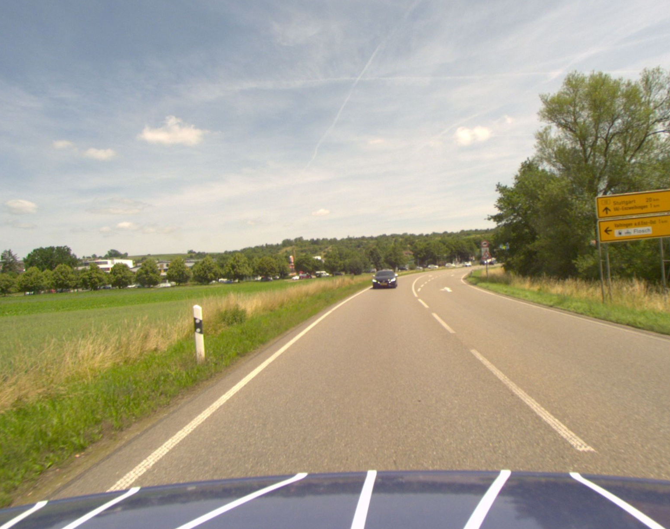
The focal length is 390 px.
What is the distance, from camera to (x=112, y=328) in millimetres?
15076

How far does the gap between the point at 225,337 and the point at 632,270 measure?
21.6 m

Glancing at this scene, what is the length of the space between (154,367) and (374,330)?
5.39 meters

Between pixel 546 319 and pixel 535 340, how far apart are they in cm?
355

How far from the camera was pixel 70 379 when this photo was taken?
610cm

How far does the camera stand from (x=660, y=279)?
1817 cm

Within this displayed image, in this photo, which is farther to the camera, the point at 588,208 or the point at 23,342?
the point at 588,208

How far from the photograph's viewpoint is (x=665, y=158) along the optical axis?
2647 centimetres

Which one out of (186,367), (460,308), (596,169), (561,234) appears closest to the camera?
(186,367)

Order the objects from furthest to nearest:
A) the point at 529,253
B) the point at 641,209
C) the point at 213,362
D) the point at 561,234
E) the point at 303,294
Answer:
the point at 529,253, the point at 561,234, the point at 303,294, the point at 641,209, the point at 213,362

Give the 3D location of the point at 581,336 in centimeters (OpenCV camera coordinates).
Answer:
(569, 165, 851)

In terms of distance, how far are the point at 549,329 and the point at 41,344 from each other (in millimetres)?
13538

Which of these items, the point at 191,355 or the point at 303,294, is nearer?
the point at 191,355

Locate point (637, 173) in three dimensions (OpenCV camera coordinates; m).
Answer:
(19.92, -5.98, 24.14)

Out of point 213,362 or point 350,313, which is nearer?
point 213,362

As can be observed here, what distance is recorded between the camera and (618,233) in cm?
1221

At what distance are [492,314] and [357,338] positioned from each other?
5.81 meters

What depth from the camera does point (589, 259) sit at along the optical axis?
23.9 meters

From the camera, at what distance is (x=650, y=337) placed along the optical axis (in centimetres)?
783

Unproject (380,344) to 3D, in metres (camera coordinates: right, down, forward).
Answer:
(1.06, 1.78, 8.56)

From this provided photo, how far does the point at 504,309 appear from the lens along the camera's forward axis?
1398 centimetres

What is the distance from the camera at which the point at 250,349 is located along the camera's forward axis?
27.7 feet

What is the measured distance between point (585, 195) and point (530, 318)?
56.0 ft
